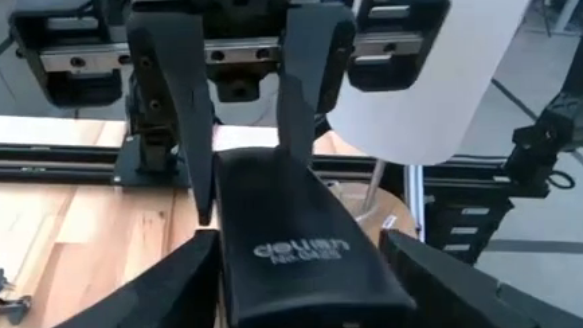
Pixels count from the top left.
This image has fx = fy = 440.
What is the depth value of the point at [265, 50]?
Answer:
19.9 centimetres.
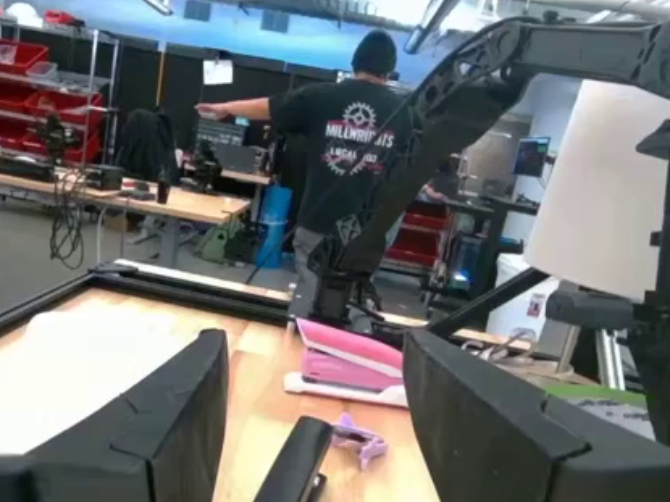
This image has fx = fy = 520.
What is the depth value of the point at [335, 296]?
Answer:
77.0 centimetres.
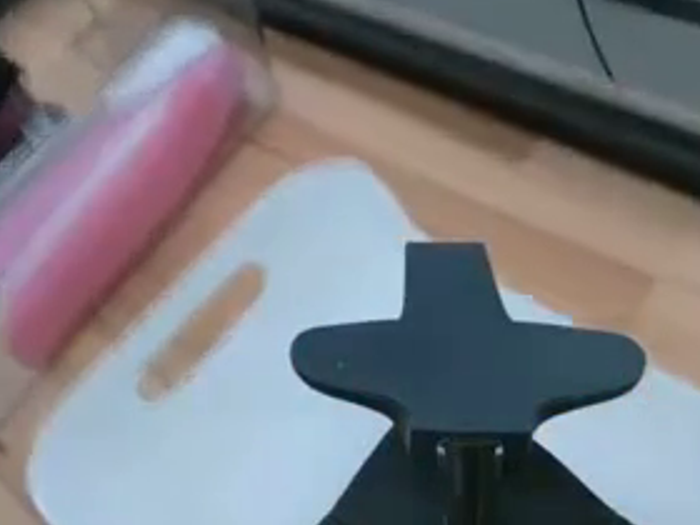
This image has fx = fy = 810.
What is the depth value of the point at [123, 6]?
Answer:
49.9 centimetres.
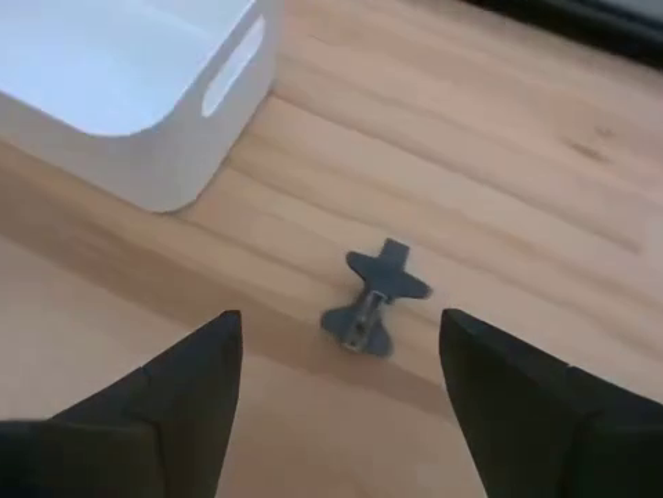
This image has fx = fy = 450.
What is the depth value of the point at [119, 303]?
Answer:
21.7 centimetres.
